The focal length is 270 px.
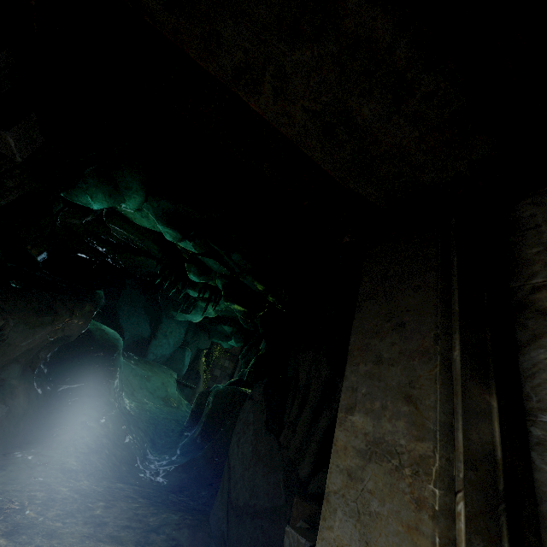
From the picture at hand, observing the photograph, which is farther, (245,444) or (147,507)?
(147,507)

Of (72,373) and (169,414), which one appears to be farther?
(169,414)

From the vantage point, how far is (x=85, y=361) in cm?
1062

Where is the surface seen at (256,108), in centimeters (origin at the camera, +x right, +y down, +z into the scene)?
(-8, -79, 132)

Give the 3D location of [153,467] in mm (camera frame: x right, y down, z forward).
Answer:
(-3821, 6187, 8703)

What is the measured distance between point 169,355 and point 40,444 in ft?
63.5

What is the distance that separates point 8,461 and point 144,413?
27.3 ft

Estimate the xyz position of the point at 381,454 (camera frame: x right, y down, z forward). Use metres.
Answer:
(0.42, 0.70, 1.06)

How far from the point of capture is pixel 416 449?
3.17ft

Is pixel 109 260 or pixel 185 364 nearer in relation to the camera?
pixel 109 260

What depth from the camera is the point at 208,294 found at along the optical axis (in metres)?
18.5

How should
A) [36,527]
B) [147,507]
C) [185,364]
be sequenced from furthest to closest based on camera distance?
[185,364] → [147,507] → [36,527]

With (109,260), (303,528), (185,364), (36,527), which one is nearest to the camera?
(303,528)

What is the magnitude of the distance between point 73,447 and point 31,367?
9.22 feet

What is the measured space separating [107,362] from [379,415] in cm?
1271

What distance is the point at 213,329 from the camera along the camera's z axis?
91.9ft

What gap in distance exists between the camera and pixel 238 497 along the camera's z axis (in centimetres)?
429

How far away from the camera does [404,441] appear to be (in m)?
1.01

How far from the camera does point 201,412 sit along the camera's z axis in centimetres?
1396

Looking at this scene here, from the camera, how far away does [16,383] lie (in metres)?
7.35

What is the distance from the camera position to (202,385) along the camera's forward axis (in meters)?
32.2

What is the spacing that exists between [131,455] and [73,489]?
138 inches

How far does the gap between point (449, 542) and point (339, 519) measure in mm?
395
